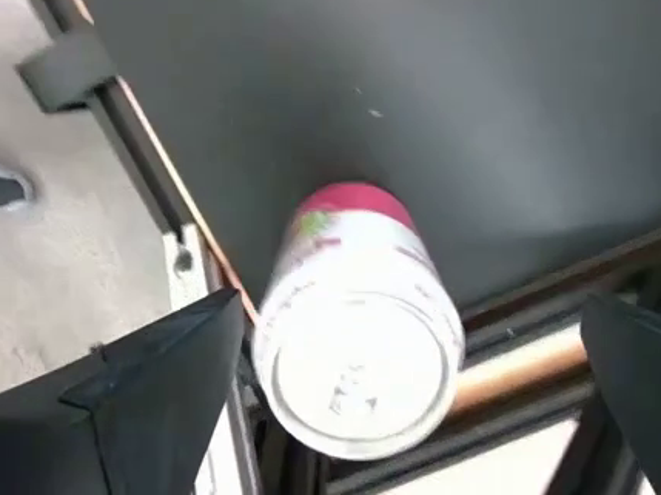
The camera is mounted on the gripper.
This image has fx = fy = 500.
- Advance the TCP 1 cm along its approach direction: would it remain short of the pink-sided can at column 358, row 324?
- yes
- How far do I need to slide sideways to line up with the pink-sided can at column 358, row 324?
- Approximately 0.5 in to the left.
